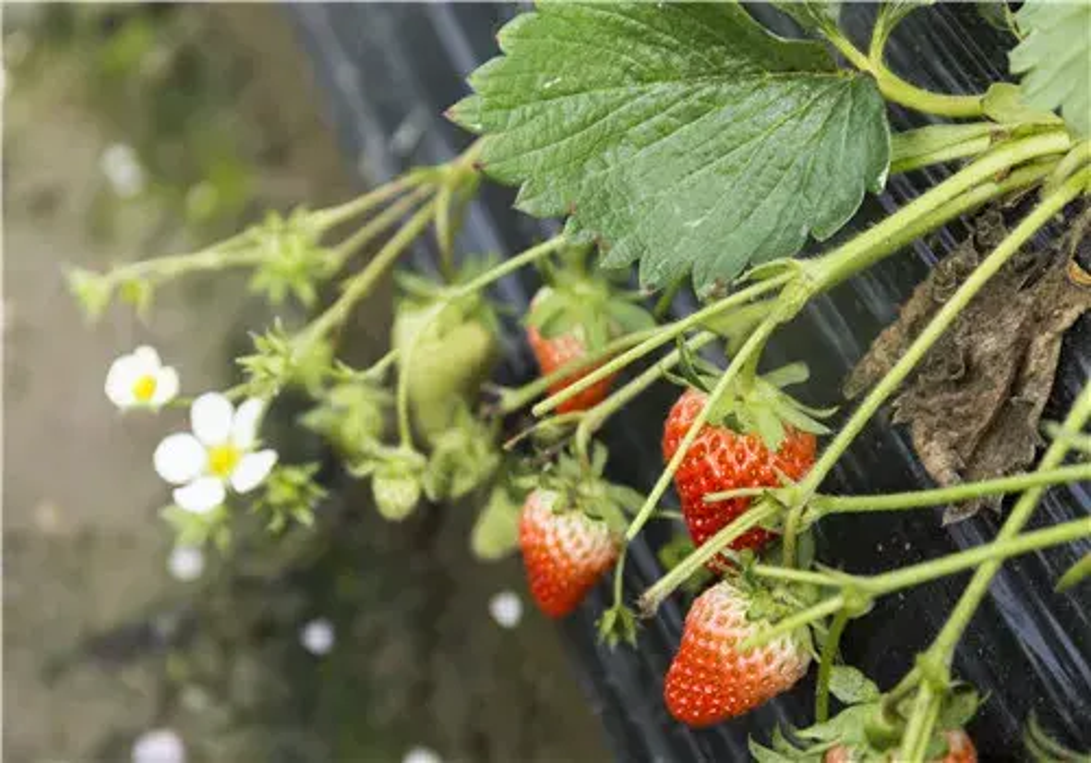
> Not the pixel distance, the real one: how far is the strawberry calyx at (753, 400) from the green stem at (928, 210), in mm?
Somewhere around 54 millimetres.
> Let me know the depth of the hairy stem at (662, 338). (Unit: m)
Close to 0.54 metres.
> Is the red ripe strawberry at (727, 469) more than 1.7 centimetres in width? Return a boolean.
True
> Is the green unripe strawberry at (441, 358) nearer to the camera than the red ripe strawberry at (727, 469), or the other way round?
The red ripe strawberry is closest.
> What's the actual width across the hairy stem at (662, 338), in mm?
roughly 3 millimetres
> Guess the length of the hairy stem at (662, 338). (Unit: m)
I make the hairy stem at (662, 338) about 0.06 metres.
